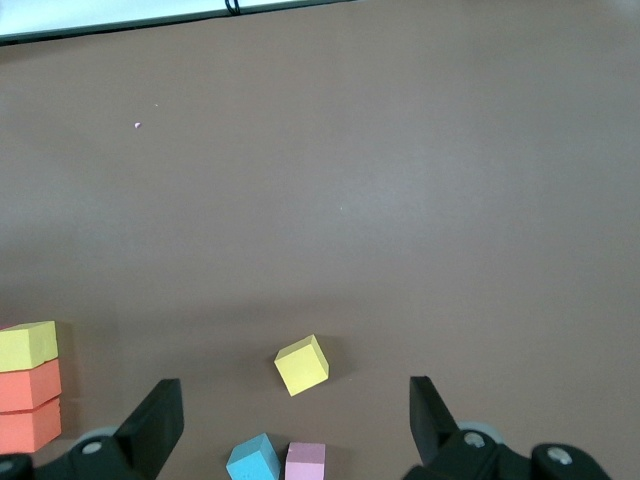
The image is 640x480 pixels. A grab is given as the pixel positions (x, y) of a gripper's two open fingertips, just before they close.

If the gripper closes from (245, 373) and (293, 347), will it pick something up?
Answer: No

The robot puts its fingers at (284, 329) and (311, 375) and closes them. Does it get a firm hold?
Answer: No

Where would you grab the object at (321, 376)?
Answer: [[279, 376], [325, 346]]

